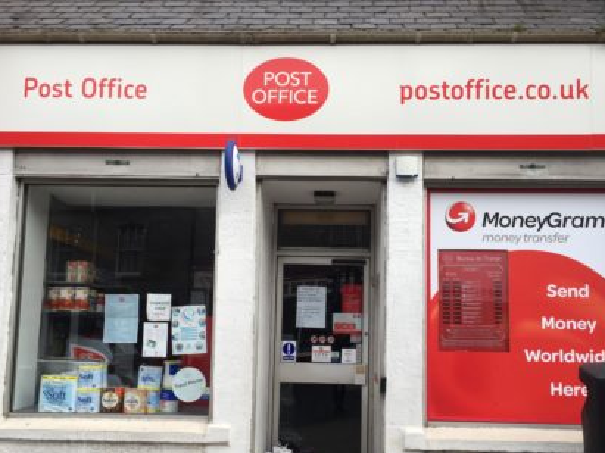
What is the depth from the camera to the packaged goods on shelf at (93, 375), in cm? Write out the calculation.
Edge pixels: (76, 373), (107, 373)
True size across the line of sight ≈ 30.1 cm
Size in the image = 107 − 76 = 31 px
Focal length ≈ 550 px
Distance from the camera = focal length × true size / size in the image = 550 × 30.1 / 31 = 534.0 cm
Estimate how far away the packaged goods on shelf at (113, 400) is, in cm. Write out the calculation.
Edge pixels: (112, 387), (112, 413)
True size across the line of sight ≈ 24.9 cm
Size in the image = 413 − 387 = 26 px
Distance from the camera = focal length × true size / size in the image = 550 × 24.9 / 26 = 526.7 cm
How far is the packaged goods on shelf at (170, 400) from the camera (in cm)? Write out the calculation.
Edge pixels: (169, 389), (169, 413)
True size across the line of sight ≈ 22.8 cm
Size in the image = 413 − 389 = 24 px
Distance from the camera = focal length × true size / size in the image = 550 × 22.8 / 24 = 522.5 cm
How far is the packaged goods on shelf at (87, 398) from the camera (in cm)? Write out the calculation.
Edge pixels: (87, 387), (87, 413)
True size across the line of sight ≈ 24.8 cm
Size in the image = 413 − 387 = 26 px
Distance from the camera = focal length × true size / size in the image = 550 × 24.8 / 26 = 524.6 cm
